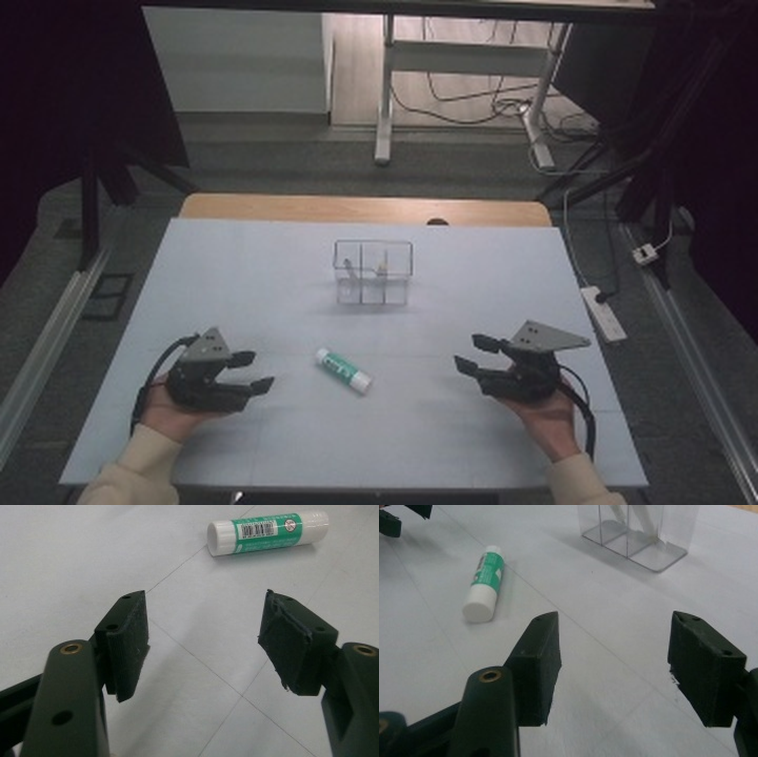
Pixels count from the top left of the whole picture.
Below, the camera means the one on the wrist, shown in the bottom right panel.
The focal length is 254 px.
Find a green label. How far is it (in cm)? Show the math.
Pixel: (488, 580)
Endpoints: (478, 567), (501, 574)
Size in pixels = √((501 − 478)² + (574 − 567)²) = 24 px
Physical size ≈ 2.3 cm
Distance = focal length × physical size ÷ size in pixels = 254 × 2.3 ÷ 24 = 24.3 cm
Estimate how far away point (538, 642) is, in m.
0.079
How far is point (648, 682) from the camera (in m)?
0.177
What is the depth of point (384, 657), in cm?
20.9
